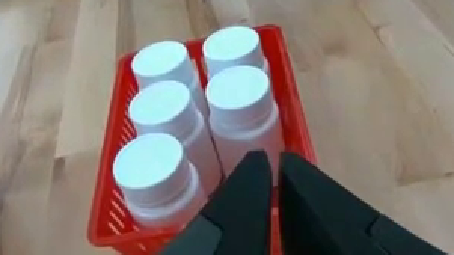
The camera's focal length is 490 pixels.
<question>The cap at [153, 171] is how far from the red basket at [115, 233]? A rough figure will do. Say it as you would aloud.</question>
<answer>four centimetres</answer>
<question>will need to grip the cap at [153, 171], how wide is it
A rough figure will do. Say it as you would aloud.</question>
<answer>three centimetres</answer>
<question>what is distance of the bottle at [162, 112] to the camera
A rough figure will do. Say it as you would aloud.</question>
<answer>twenty-six centimetres</answer>
